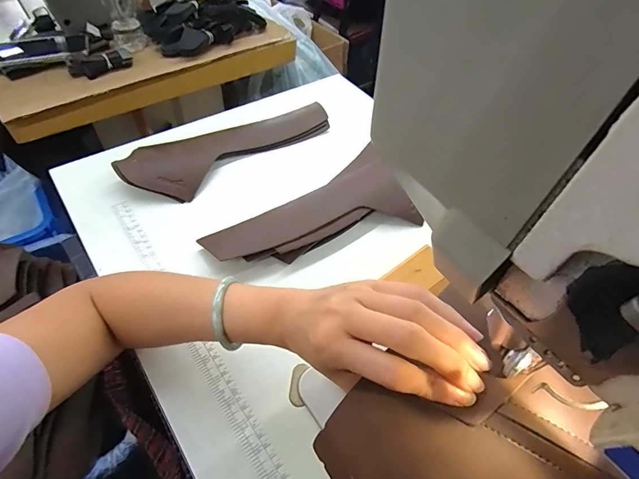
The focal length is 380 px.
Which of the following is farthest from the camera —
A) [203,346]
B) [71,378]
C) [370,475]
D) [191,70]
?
[191,70]

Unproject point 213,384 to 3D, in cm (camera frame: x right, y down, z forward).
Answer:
(-10.6, 14.4, 36.9)

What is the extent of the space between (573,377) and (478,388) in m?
0.062

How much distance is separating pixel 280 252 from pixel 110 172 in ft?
0.915

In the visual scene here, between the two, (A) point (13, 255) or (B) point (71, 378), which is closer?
(B) point (71, 378)

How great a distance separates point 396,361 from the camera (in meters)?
0.193

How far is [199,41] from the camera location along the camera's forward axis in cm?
67.9

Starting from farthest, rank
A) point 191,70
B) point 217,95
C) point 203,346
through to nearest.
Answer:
point 217,95, point 191,70, point 203,346

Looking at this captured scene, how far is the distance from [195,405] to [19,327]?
162 mm

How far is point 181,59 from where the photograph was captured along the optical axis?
0.669 m

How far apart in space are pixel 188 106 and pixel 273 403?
2.299ft

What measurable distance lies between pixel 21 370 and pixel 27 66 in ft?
1.918

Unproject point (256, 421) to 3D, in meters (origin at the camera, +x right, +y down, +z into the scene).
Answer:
(-0.061, 0.173, 0.355)

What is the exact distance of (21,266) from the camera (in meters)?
0.519

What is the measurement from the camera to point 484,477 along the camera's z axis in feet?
0.617

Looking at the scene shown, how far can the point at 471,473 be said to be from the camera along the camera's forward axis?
0.190 m

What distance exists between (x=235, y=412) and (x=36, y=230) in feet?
1.812

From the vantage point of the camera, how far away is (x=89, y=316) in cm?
31.7

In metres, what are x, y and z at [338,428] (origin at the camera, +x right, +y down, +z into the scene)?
(0.010, 0.103, 0.206)

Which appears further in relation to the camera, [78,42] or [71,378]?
[78,42]

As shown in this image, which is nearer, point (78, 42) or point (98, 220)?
point (98, 220)

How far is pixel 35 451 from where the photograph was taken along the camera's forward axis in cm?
42.7

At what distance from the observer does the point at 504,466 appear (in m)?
0.188
